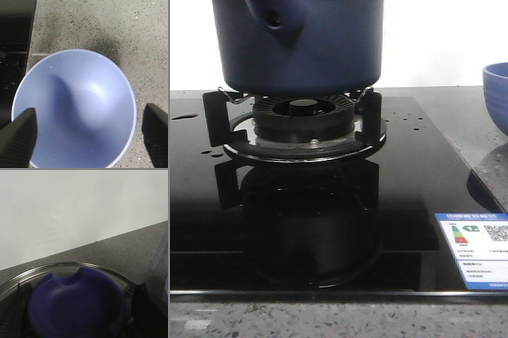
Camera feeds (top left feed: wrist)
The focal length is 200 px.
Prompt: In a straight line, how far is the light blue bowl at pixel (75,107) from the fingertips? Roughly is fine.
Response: About 0.19 meters from the light blue bowl at pixel (75,107).

